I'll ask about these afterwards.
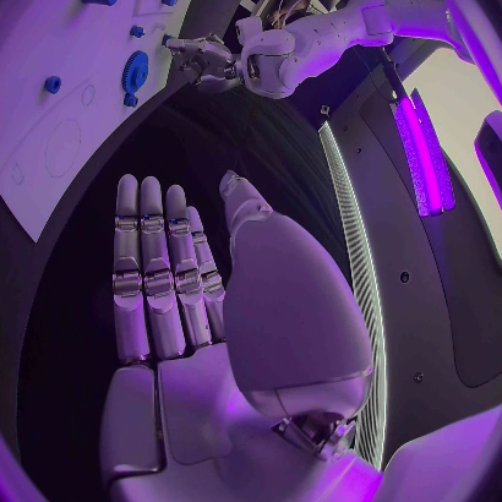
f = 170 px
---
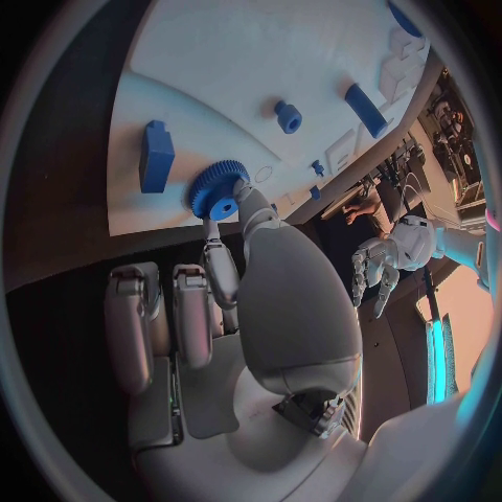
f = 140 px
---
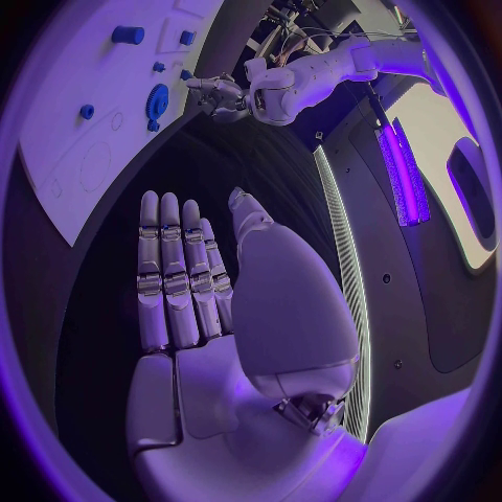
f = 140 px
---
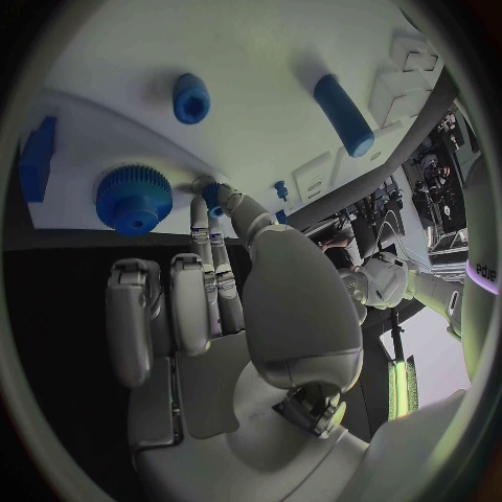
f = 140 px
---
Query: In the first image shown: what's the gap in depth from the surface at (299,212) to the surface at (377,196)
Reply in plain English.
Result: 0.23 metres farther.
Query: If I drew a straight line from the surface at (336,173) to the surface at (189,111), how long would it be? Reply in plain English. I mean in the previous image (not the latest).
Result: About 2.42 metres apart.
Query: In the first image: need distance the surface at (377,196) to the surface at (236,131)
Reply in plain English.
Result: Close to 1.47 metres.
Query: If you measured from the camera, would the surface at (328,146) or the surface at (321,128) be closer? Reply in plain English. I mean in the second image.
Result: It's the surface at (321,128).
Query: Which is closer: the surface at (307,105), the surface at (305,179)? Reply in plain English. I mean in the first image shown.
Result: That's the surface at (305,179).
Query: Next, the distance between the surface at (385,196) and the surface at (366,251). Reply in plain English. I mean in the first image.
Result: I get 0.51 metres.
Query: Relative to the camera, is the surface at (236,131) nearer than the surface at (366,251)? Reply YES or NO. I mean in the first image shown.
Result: YES
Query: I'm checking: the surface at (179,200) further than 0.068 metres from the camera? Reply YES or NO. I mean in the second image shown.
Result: YES
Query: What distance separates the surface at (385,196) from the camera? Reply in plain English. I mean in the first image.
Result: 1.31 metres.
